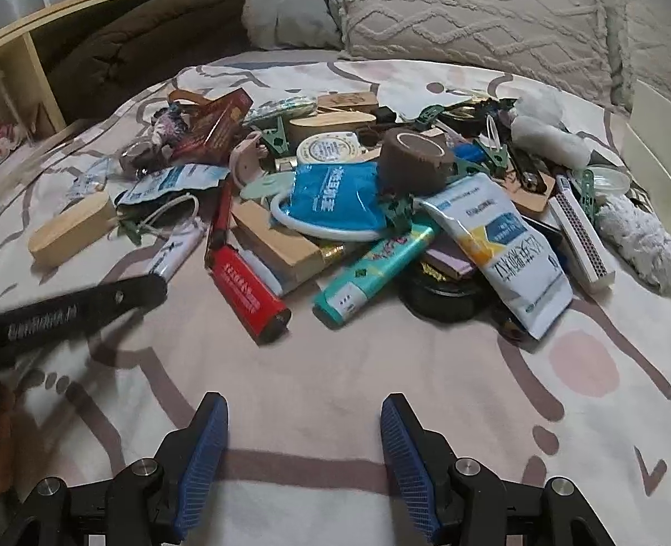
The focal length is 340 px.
The camera depth at the bedsheet located at x=359, y=376 is 5 inches.
The estimated distance from the bedsheet located at x=359, y=376 to the spot at pixel x=392, y=187 is 4 inches.
The 3D distance between the spot at pixel x=299, y=59 and the spot at pixel x=527, y=455 comes to 33 inches.
